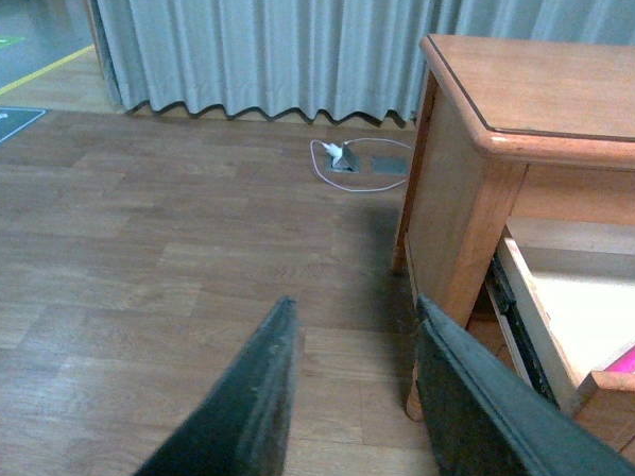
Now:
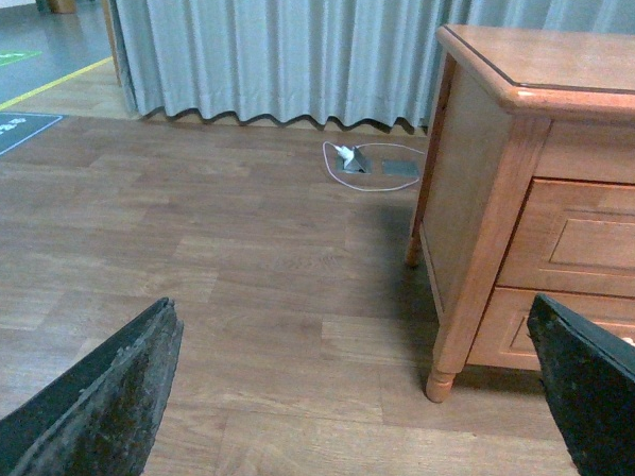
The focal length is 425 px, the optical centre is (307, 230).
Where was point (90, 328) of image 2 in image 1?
[72, 345]
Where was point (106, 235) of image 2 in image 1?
[89, 243]
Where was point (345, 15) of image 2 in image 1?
[334, 7]
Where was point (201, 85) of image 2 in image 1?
[187, 79]
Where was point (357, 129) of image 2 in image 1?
[347, 122]
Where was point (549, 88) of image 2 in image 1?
[524, 133]
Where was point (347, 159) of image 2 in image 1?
[336, 157]
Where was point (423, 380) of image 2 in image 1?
[403, 397]
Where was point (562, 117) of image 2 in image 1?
[537, 162]
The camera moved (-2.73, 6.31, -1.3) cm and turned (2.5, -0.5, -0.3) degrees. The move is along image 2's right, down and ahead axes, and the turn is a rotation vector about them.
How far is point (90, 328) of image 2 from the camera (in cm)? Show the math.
Same point in image 1: (72, 345)
Lens distortion: small
Corrected for the turn = (72, 345) rotated by (-2.5, 0.5, 0.3) degrees = (73, 363)
Parallax in y = 363 − 328 = 35 px
Pixels from centre = 363 − 230 = 133 px
Depth = (focal length × move down − pixels from centre × move ahead) ÷ parallax = (425 × 6.31 − 133 × (-1.3)) ÷ 35 = (2681.75 − (-172.9)) ÷ 35 = 2854.65 ÷ 35 = 81.6 cm
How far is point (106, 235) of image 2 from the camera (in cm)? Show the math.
Same point in image 1: (89, 243)
Lens distortion: small
Corrected for the turn = (89, 243) rotated by (-2.5, 0.5, 0.3) degrees = (93, 260)
Parallax in y = 260 − 235 = 25 px
Pixels from centre = 260 − 230 = 30 px
Depth = (focal length × move down − pixels from centre × move ahead) ÷ parallax = (425 × 6.31 − 30 × (-1.3)) ÷ 25 = (2681.75 − (-39)) ÷ 25 = 2720.75 ÷ 25 = 108.8 cm
